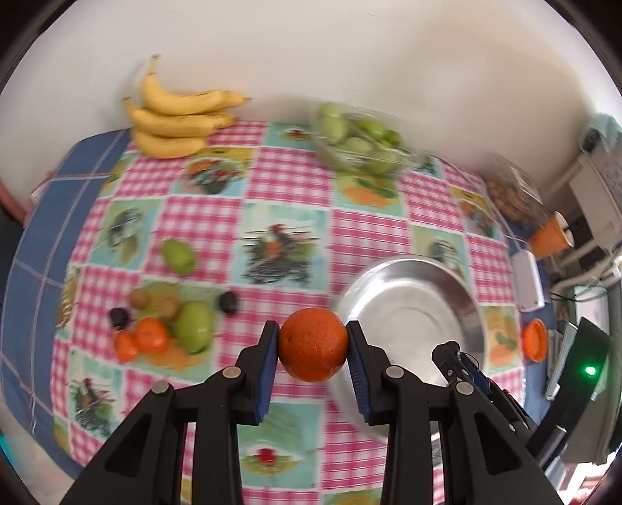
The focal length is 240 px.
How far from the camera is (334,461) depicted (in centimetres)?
20.7

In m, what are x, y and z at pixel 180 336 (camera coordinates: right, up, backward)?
(-0.138, -0.074, -0.220)

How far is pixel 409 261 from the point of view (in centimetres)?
28.5

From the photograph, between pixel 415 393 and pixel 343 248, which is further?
pixel 343 248

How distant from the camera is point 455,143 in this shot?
0.399 meters

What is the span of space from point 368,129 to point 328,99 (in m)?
0.109

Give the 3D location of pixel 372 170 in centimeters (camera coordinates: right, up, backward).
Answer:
(10.3, 16.0, -36.4)

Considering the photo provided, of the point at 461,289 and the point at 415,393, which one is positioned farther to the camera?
the point at 461,289

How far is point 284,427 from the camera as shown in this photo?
22.0cm

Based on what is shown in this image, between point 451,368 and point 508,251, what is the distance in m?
0.380

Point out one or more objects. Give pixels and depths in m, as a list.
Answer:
- orange [313,343]: 0.104 m

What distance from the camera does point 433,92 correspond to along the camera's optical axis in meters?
0.314

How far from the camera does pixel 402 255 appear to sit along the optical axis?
284 millimetres

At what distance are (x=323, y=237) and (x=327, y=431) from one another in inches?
9.57

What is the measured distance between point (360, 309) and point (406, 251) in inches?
4.56

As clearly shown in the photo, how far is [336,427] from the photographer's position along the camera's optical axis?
227 millimetres

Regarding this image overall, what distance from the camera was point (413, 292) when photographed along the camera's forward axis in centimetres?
30.2

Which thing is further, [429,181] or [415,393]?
[429,181]
